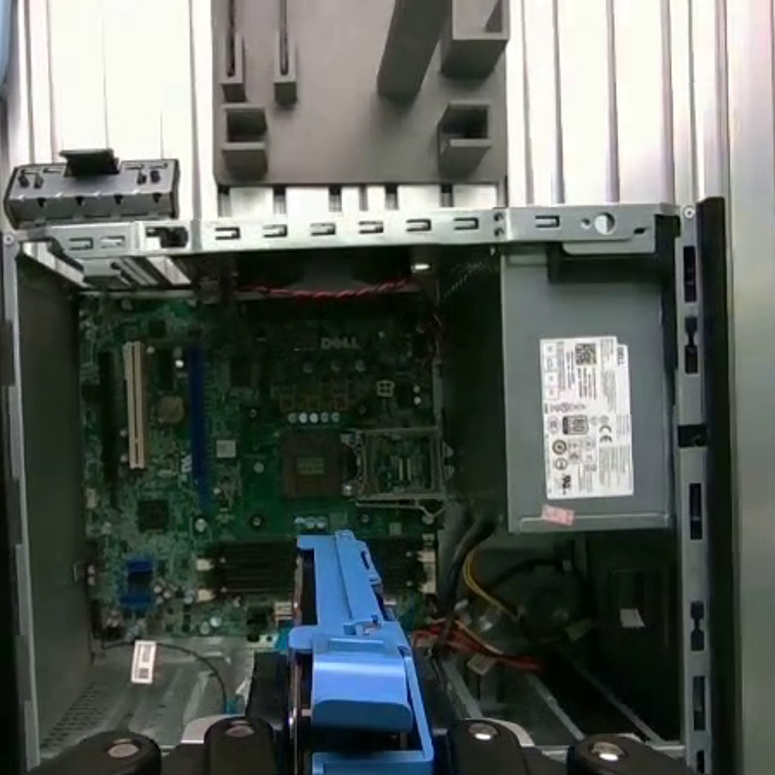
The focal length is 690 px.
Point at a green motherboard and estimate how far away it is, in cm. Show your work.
Pixel: (256, 423)
Edge pixels: (85, 468), (444, 466)
Apparent size = sqrt((444 - 85)^2 + (468 - 466)^2) = 359 px
Physical size: about 24.4 cm
Distance from the camera = focal length * physical size / apparent size = 690 * 24.4 / 359 = 46.9 cm
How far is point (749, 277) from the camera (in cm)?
48.2
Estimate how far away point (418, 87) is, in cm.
46.7
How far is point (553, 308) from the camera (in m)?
0.327
